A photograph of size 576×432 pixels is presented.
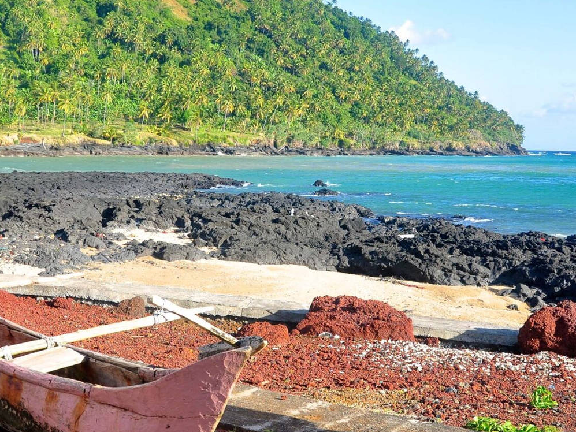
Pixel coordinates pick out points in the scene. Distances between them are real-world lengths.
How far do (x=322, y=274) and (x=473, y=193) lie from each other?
3878 centimetres

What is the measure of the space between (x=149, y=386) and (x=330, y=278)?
12293mm

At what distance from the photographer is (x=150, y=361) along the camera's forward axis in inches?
332

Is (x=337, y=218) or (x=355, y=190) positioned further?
(x=355, y=190)

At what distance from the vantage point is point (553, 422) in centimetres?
658

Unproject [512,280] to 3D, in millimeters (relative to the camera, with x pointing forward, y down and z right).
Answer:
(18685, 1662, 5722)

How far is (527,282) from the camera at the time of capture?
1816 cm

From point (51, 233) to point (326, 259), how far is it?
7869 mm

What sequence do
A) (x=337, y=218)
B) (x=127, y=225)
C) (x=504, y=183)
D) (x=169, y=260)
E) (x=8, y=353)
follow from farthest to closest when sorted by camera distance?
1. (x=504, y=183)
2. (x=337, y=218)
3. (x=127, y=225)
4. (x=169, y=260)
5. (x=8, y=353)

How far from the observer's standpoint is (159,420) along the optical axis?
186 inches

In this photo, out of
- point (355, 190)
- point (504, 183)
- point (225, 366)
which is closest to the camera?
point (225, 366)

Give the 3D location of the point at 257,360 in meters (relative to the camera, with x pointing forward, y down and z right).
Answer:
(8.48, 1.68, -0.35)

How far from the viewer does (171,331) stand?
998cm

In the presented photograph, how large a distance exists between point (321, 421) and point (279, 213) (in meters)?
21.3

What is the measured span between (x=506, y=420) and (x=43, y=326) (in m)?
6.21

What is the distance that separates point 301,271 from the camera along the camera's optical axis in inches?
699

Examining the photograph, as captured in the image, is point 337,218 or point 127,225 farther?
point 337,218

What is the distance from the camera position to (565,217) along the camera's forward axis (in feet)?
128

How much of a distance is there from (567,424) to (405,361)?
7.18 ft

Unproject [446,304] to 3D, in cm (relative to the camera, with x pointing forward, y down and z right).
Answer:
(1437, 173, 311)

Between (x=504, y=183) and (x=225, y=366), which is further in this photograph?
(x=504, y=183)

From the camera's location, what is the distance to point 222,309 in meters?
10.3

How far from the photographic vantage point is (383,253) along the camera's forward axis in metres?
19.8
